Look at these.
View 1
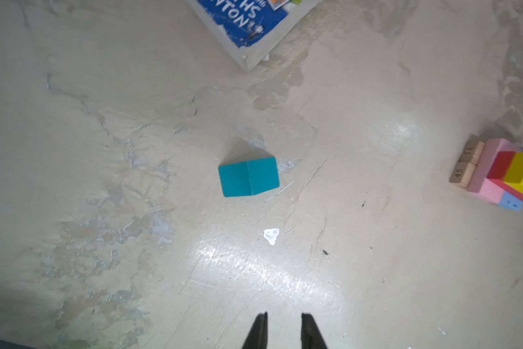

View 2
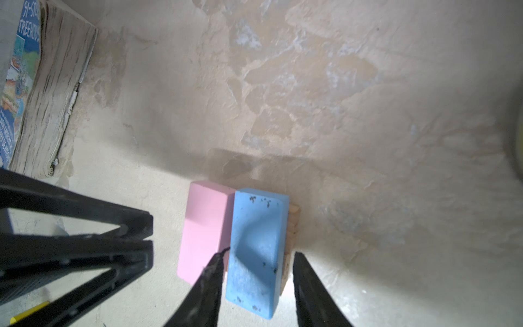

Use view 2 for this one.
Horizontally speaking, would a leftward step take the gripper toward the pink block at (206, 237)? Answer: yes
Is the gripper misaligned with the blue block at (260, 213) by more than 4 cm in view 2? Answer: no
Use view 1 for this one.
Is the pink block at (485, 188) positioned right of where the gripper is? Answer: yes
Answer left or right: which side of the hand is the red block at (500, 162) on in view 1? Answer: right
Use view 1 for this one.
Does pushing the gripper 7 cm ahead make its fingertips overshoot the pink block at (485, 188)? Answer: no
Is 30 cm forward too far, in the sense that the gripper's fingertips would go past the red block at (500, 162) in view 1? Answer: yes
